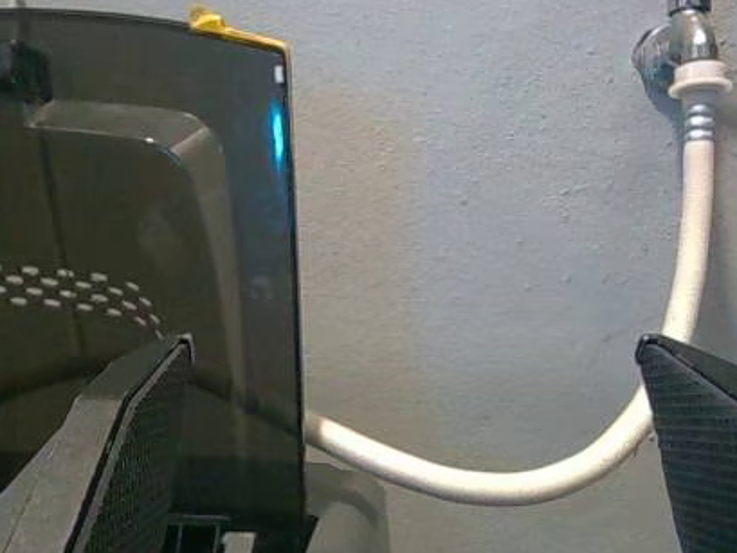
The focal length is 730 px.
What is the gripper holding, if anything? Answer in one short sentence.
The gripper isn't holding anything; its jaws are open.

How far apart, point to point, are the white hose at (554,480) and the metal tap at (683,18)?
about 31.8cm

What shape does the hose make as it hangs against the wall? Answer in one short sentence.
It hangs in a curved U shape.

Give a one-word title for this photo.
Plumbing

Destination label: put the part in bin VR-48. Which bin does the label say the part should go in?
Bin VR-48

